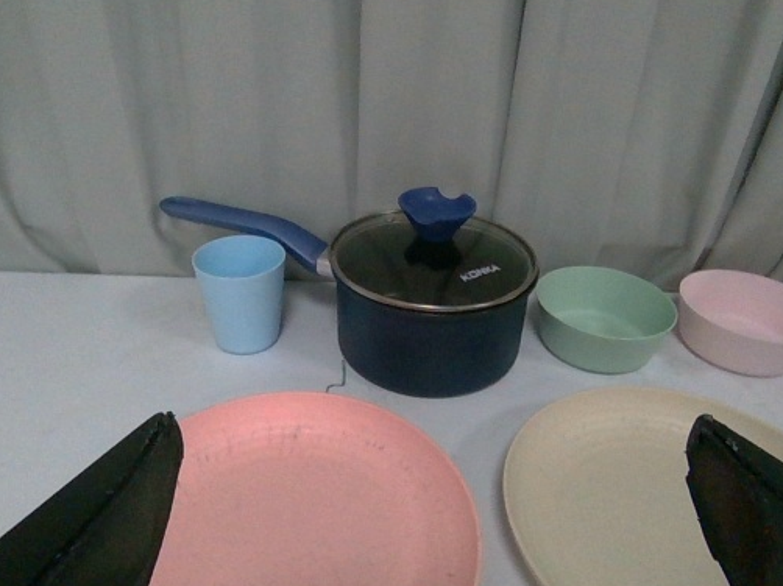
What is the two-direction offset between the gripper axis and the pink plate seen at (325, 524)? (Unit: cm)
The alignment correction needed for the pink plate seen at (325, 524) in the end effector's frame is 3.4 cm left and 25.5 cm down.

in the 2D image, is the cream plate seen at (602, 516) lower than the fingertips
Yes.

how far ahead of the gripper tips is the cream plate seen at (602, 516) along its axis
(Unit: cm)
Estimated 19.2 cm.

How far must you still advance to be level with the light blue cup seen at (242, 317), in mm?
The light blue cup seen at (242, 317) is 361 mm ahead.

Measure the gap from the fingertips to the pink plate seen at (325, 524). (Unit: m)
About 0.318 m straight-line.

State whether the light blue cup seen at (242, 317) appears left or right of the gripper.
Pretty sure it's left.

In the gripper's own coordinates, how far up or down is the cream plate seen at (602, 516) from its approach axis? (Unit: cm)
The TCP, moving up or down in the tool frame to center on the cream plate seen at (602, 516), needs to go 25.5 cm down.

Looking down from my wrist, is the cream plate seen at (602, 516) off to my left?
No

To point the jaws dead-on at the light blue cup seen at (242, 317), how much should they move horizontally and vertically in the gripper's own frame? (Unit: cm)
The alignment correction needed for the light blue cup seen at (242, 317) in the tool frame is 11.0 cm left and 21.2 cm down.

